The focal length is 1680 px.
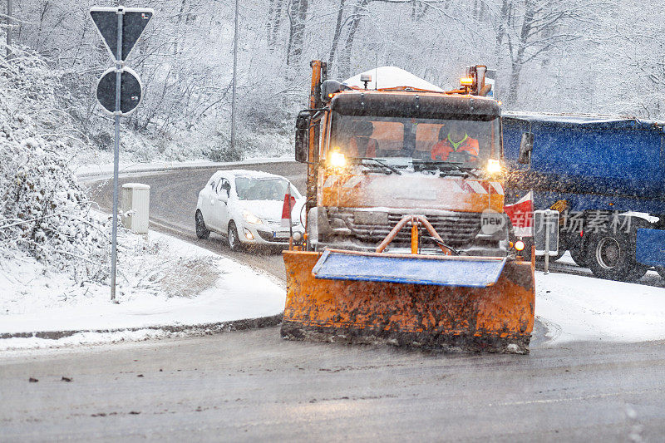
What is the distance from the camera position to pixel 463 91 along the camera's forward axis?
21328 millimetres

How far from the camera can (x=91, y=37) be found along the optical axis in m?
76.4

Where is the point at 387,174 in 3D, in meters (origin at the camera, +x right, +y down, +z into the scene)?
(0.59, -0.50, 17.94)

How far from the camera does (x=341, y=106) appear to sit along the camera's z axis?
18.9 m

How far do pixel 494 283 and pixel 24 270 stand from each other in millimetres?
7130

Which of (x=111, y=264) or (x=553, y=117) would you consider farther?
(x=553, y=117)

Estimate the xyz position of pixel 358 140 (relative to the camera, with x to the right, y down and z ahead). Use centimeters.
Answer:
(29, -90, 1862)

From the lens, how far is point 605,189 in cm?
3222

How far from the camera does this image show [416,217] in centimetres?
1741

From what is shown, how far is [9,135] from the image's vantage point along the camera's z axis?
19.3 m

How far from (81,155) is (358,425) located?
13.1 meters

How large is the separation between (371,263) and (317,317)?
1086 mm

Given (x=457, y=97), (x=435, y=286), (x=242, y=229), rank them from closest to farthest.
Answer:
1. (x=435, y=286)
2. (x=457, y=97)
3. (x=242, y=229)

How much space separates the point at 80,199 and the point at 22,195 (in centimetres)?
174

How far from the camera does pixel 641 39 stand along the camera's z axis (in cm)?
6612

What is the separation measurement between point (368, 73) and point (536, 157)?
14187 mm

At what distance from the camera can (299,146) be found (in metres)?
19.6

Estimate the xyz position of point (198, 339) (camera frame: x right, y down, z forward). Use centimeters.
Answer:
(-129, 114, 1617)

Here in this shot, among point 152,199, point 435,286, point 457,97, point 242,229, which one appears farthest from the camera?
point 152,199

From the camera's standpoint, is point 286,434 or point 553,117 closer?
point 286,434

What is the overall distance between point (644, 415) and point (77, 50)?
6567 cm

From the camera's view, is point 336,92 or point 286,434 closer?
point 286,434

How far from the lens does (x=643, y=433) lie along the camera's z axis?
1061cm
